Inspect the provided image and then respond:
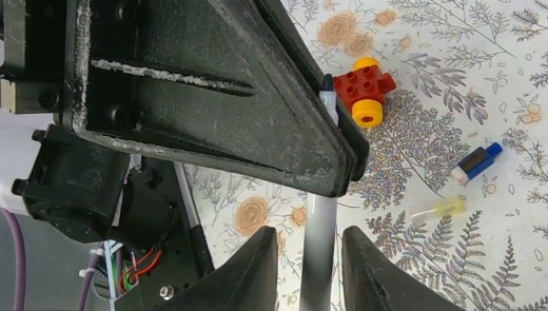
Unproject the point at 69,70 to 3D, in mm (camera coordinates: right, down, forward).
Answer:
(-63, -26, 147)

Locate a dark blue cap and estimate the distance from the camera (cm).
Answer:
(476, 162), 32.7 cm

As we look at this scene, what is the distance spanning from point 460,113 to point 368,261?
300mm

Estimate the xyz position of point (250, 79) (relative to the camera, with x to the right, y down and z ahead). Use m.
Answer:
(-0.006, -0.021, 0.131)

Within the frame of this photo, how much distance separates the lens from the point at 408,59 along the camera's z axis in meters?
0.424

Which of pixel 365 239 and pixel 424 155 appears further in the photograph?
pixel 424 155

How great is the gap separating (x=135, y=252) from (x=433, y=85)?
34.0cm

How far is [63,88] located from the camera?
5.74 inches

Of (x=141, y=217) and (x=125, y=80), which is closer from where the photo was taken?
(x=125, y=80)

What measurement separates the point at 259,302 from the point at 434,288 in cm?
25.1

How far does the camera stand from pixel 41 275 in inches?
22.59

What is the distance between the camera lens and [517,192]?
1.027 ft

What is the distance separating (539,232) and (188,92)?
26.5 centimetres

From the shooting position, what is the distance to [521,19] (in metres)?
0.377

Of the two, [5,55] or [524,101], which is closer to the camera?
[5,55]

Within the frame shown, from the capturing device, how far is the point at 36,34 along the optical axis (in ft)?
0.460

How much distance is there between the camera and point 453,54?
399 millimetres

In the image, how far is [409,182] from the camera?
36.4cm

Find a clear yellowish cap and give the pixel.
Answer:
[439,209]
